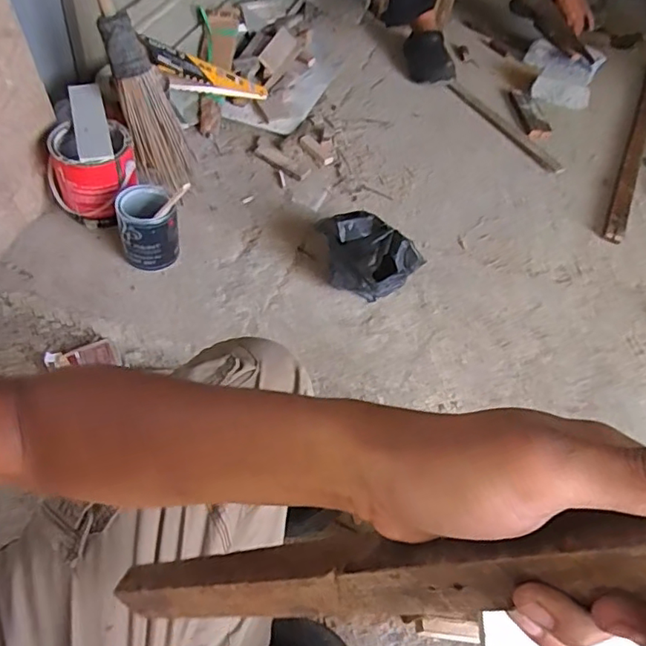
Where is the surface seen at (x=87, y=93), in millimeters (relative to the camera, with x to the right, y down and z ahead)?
(-472, -459, 1076)

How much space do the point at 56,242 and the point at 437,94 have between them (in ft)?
3.55

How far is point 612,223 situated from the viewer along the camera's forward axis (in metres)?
1.29

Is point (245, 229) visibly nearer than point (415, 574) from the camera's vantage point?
No

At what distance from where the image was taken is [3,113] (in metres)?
0.94

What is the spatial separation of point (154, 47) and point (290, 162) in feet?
1.26

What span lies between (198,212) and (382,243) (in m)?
0.44

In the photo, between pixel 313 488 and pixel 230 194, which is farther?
pixel 230 194

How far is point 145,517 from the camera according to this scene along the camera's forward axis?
0.43 meters

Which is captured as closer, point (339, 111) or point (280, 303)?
point (280, 303)

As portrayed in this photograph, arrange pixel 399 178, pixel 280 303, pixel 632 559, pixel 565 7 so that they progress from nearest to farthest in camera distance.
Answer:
pixel 632 559 → pixel 280 303 → pixel 399 178 → pixel 565 7

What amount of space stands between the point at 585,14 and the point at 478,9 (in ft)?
1.00

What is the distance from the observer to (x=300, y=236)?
1141 mm

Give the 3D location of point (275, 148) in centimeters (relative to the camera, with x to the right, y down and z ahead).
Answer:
(-11.5, -41.6, 131.6)

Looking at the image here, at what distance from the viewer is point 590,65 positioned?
65.66 inches

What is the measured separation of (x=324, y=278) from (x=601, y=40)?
58.19 inches

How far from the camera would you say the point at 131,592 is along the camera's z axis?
0.36 metres

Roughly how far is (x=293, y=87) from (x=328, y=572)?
56.47 inches

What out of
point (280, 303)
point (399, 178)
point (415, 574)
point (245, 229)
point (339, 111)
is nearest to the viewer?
point (415, 574)

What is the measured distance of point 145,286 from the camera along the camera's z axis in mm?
1020

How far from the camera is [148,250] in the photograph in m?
1.01

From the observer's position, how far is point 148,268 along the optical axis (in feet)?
3.42

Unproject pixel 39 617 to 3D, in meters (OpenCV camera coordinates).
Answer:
(-0.218, 0.226, 0.408)
